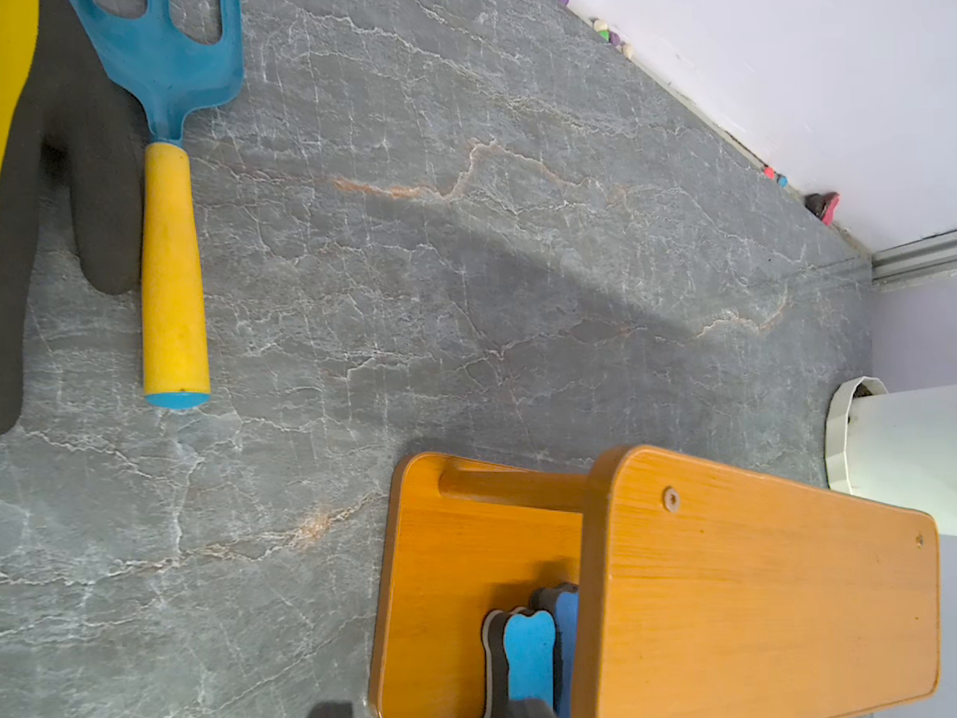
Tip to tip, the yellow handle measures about 10.3 cm.
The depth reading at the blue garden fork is 23.4 cm.
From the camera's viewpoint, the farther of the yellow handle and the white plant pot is the white plant pot.
